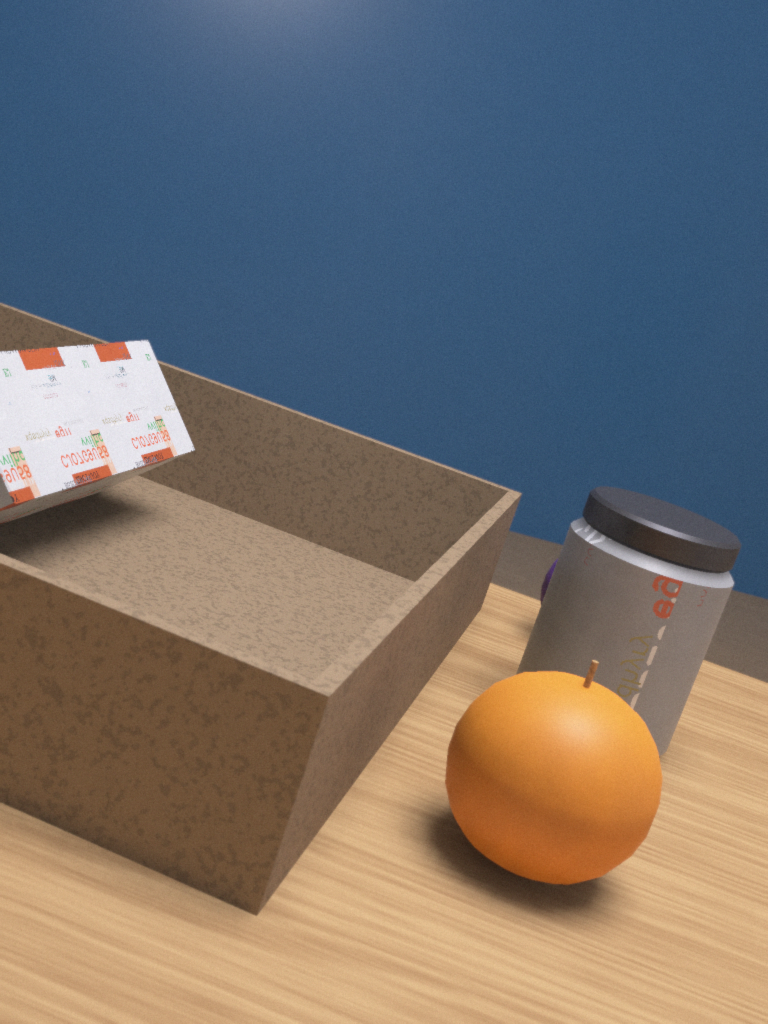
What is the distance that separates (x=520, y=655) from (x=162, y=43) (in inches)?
121.09

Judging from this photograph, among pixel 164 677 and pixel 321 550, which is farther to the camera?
pixel 321 550

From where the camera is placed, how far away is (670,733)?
0.61m

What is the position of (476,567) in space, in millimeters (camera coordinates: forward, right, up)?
(653, 47, -28)

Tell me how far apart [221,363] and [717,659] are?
1.60 m

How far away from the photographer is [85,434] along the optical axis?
2.014 ft

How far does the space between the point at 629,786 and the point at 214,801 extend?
0.474 feet

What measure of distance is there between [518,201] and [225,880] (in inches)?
136.92

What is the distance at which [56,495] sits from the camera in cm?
59.9

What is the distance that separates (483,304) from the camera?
3762 mm

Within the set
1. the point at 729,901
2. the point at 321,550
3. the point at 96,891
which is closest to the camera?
the point at 96,891

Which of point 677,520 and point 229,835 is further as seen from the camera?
point 677,520

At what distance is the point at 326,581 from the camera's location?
71.9 cm

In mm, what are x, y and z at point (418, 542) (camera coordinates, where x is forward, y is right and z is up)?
(768, 21, -18)

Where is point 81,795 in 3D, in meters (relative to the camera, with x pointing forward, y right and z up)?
(0.398, -0.094, -0.088)

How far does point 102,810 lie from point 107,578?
232mm

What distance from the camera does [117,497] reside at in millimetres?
747

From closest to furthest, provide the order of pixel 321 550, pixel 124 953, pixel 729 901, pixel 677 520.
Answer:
pixel 124 953 → pixel 729 901 → pixel 677 520 → pixel 321 550

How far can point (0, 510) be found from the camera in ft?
1.77

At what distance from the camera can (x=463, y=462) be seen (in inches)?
153.36

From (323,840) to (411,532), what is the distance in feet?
1.11

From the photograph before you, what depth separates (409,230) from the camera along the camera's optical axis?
3662 millimetres
